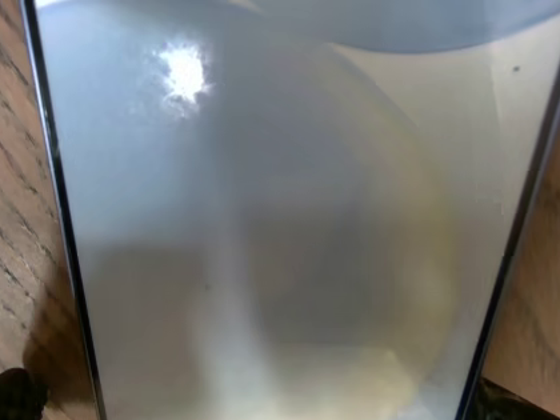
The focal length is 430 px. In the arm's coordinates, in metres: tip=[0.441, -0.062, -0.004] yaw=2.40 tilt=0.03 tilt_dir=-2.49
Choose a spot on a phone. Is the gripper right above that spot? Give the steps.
Phone: at (299, 140)
Going straight down, the gripper lands at: (244, 394)
Offset right in the image ≈ 0.009 m
Offset up in the image ≈ 0.056 m
Image right, in the arm's axes = (cos(yaw), sin(yaw)) = (cos(2.40), sin(2.40)) = (-0.737, 0.675)
Image up, in the arm's axes = (-sin(yaw), cos(yaw)) = (-0.675, -0.737)
Move = offset right × image right + offset up × image up = 0.009 × (-0.737, 0.675) + 0.056 × (-0.675, -0.737) = (-0.044, -0.035) m
Target = tip + move = (0.441, -0.062) + (-0.044, -0.035) = (0.397, -0.097) m
Distance to move = √((-0.044)² + (-0.035)²) = 0.056 m
Lined up (within 0.02 m)? 0.056 ≥ 0.02, so no
